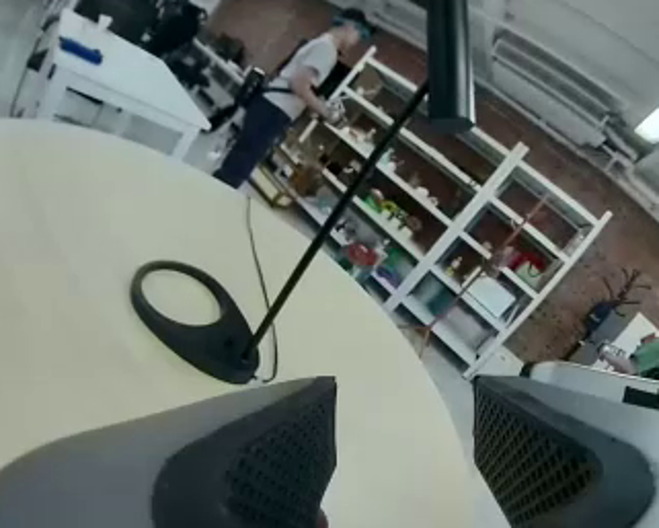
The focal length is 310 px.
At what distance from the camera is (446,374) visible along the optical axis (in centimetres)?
240.5

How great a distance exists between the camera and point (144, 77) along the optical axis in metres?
1.053

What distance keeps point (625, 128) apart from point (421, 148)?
1.940 m

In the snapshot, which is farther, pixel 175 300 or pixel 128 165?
pixel 128 165

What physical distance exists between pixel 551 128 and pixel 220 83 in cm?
464.4

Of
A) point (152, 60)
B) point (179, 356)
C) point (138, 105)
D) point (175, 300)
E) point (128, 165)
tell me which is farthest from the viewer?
point (152, 60)

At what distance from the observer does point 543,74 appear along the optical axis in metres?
1.965

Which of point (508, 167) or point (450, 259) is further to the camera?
point (450, 259)

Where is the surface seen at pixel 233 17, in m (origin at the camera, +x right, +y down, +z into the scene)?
(-1.777, -3.930, 4.238)

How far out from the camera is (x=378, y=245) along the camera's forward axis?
3.087 metres

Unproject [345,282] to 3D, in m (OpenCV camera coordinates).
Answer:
(0.040, 0.047, 0.784)

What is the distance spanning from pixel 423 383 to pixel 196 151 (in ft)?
9.656

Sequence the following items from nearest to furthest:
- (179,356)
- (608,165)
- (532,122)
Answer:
(179,356), (608,165), (532,122)

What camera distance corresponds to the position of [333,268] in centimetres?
80.8

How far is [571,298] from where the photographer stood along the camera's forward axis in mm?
2551

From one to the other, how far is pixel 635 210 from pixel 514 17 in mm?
2290

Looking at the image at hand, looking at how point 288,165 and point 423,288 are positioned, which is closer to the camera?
point 423,288

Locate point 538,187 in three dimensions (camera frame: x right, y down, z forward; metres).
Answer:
(1.882, -0.677, 2.341)

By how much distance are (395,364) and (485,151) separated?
2758 millimetres

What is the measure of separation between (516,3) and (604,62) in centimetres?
87.1

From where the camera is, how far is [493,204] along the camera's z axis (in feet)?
8.041

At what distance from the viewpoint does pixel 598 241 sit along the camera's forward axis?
2390 millimetres

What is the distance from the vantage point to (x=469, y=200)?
2.624 m
